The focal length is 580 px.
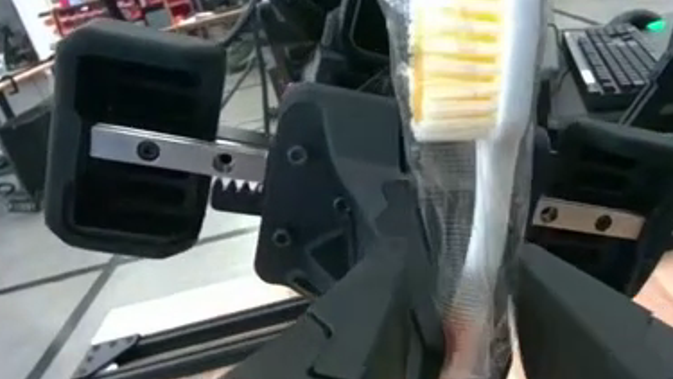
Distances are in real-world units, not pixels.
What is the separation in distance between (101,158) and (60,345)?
275.1cm

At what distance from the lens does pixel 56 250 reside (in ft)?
11.855

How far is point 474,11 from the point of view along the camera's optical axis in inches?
3.32

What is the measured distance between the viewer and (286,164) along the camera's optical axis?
165mm

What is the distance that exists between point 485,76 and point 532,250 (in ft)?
0.109

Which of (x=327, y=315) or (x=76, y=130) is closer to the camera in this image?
(x=327, y=315)

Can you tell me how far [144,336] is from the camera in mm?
853

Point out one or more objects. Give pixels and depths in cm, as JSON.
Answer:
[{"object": "wrapped toothbrush", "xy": [480, 105], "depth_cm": 8.6}]

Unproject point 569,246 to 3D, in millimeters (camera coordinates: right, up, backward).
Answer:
(77, -19, -185)

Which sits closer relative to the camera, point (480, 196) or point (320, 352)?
point (320, 352)

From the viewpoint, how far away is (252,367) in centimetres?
6.4

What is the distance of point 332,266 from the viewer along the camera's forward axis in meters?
0.158

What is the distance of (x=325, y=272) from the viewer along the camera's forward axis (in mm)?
159

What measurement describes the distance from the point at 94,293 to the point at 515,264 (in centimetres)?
315.5

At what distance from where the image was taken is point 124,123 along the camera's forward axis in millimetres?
164

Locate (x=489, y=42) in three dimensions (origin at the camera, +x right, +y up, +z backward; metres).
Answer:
(0.023, 0.022, -0.084)

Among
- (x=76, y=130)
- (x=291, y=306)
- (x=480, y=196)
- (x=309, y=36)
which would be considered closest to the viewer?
(x=480, y=196)
